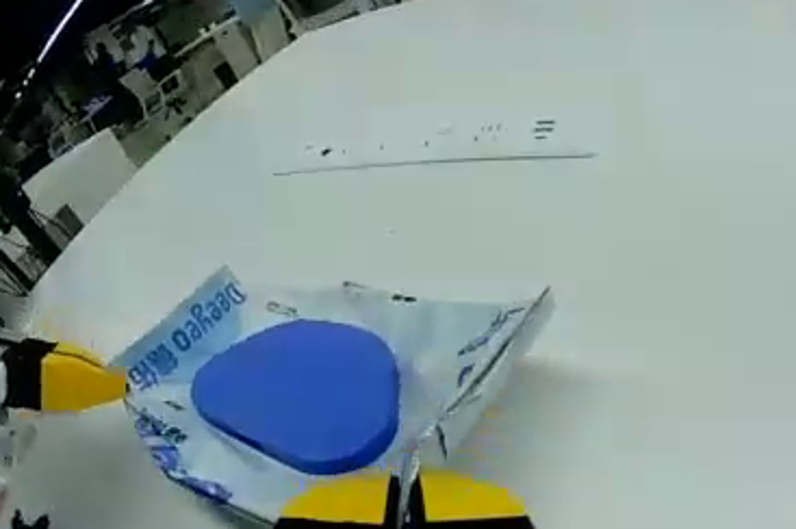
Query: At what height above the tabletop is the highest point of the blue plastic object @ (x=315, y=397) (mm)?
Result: 34
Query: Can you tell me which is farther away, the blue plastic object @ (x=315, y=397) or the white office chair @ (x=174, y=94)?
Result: white office chair
